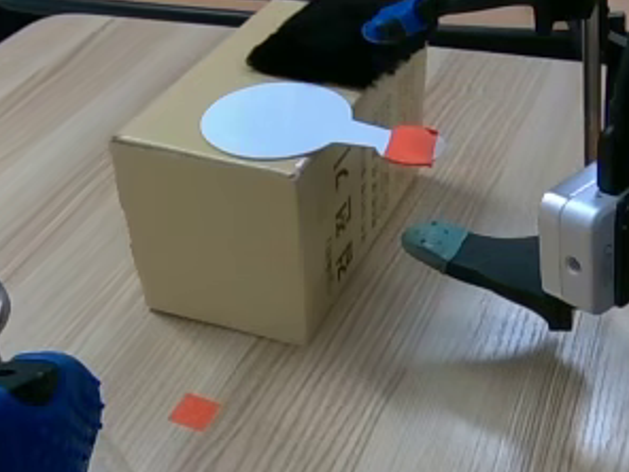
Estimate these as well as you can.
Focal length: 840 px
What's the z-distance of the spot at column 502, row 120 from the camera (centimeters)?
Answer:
57.6 centimeters or so.
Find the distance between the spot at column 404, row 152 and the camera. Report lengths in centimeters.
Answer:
It's roughly 36.3 centimeters from the lens.
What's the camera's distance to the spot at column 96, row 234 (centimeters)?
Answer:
Roughly 50.3 centimeters from the viewpoint.
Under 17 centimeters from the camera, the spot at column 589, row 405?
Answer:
No.
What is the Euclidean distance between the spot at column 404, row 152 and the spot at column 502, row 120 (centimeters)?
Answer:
Just about 23.5 centimeters.
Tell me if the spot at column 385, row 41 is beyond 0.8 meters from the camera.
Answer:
No.
